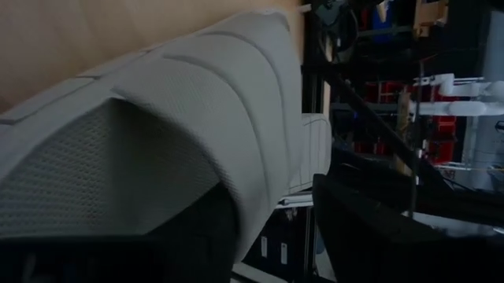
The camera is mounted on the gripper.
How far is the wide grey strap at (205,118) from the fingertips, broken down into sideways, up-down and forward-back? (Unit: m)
0.026 meters left, 0.035 meters up and 0.016 meters back
